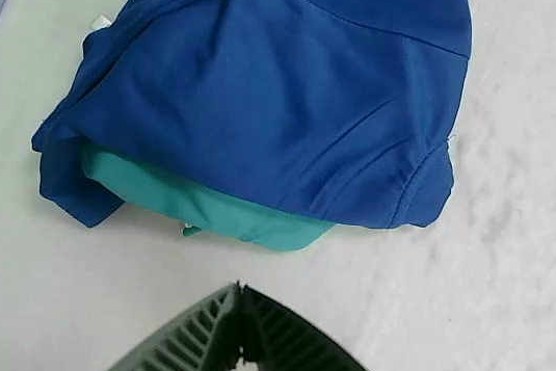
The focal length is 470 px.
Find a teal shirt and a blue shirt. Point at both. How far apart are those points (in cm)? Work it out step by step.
Teal shirt: at (238, 216), depth ≈ 27.5 cm
Blue shirt: at (289, 98), depth ≈ 26.0 cm
Difference across the image ≈ 7.2 cm
Depth difference = 27.5 - 26.0 = 1.5 cm
Distance = sqrt(difference across the image^2 + depth difference^2) = sqrt(7.2^2 + 1.5^2) = 7.4 cm
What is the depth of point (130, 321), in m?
0.315
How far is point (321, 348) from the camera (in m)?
0.103
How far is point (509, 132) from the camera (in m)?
0.279
